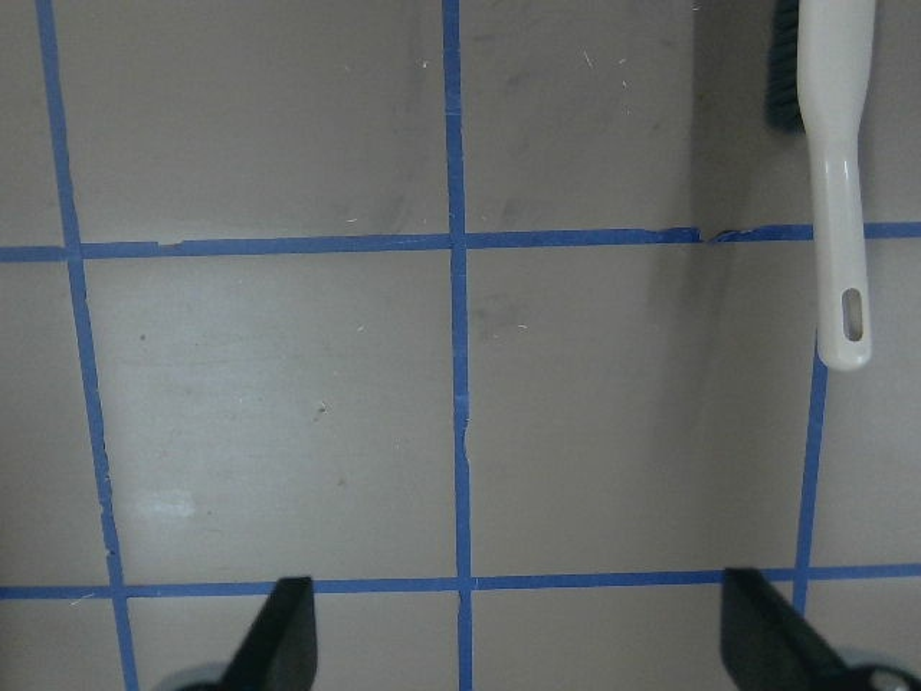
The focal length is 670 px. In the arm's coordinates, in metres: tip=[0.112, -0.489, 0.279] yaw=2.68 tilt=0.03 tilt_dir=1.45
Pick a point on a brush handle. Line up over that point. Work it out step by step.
Brush handle: pixel (836, 28)
Where the gripper would land: (480, 378)
Error right in the picture ≈ 0.191 m
Error up in the picture ≈ 0.193 m
Picture right, in the arm's axes = (cos(yaw), sin(yaw)) = (cos(2.68), sin(2.68)) = (-0.895, 0.445)
Picture up, in the arm's axes = (-sin(yaw), cos(yaw)) = (-0.445, -0.895)
Move = error right × picture right + error up × picture up = 0.191 × (-0.895, 0.445) + 0.193 × (-0.445, -0.895) = (-0.257, -0.088) m
Target = tip + move = (0.112, -0.489) + (-0.257, -0.088) = (-0.145, -0.577) m
Length of the move = √((-0.257)² + (-0.088)²) = 0.272 m
Lined up to begin with (within 0.02 m)? 0.272 ≥ 0.02, so no
